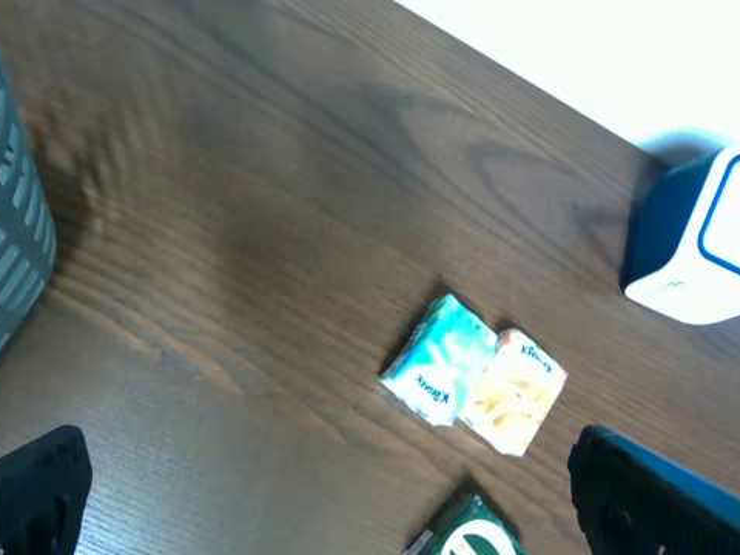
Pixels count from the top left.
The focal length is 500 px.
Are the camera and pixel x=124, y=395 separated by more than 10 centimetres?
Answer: yes
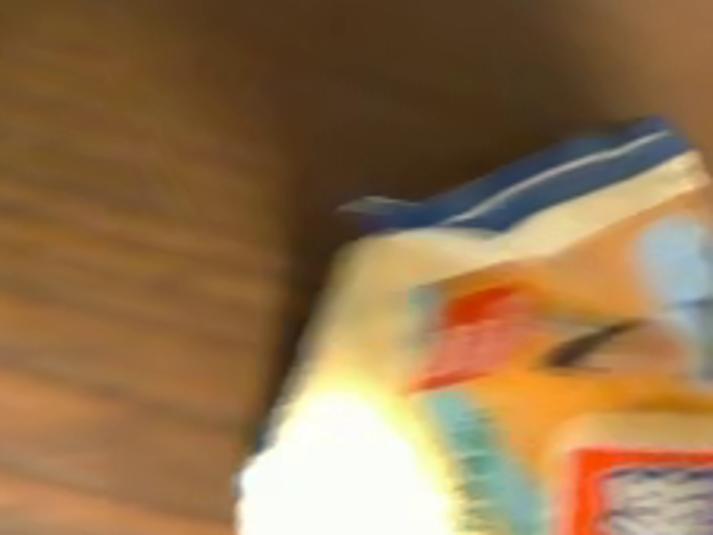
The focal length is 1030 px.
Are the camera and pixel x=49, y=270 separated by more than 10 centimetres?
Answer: yes
